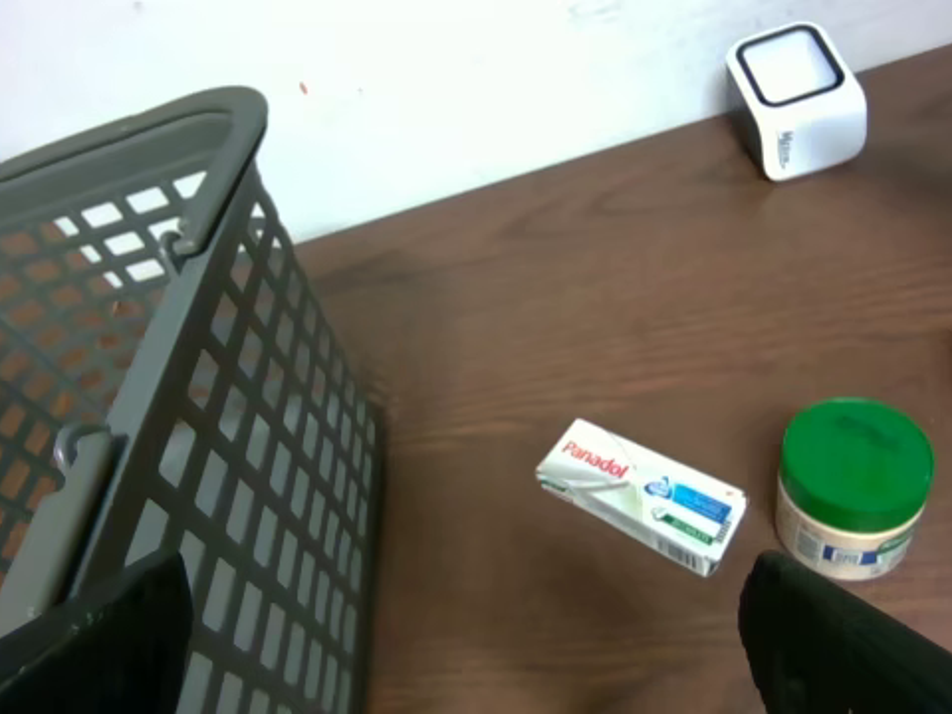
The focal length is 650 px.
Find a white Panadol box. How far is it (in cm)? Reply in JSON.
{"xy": [653, 496], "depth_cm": 38.7}
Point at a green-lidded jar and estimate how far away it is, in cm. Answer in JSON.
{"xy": [855, 465], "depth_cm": 30.7}
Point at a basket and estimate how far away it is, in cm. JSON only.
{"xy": [76, 266], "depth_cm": 43.6}
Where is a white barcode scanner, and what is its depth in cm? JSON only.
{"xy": [794, 86], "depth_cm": 55.3}
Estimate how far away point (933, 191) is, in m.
0.515
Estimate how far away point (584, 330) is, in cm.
53.4
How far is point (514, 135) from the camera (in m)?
0.685
